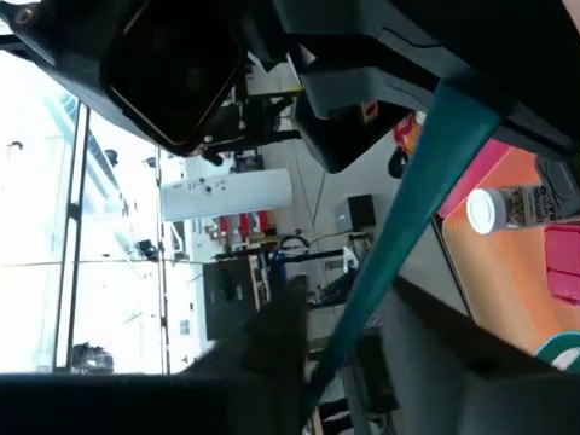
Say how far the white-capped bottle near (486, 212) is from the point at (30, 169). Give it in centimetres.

460.7 cm

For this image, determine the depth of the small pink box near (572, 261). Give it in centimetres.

29.9 cm

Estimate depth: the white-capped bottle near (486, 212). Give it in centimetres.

36.1 cm

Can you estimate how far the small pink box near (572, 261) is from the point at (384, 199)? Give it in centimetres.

300.5 cm

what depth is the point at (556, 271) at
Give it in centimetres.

31.6 cm

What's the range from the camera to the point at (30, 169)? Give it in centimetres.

401.1 cm

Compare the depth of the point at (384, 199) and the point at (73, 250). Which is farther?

The point at (73, 250)

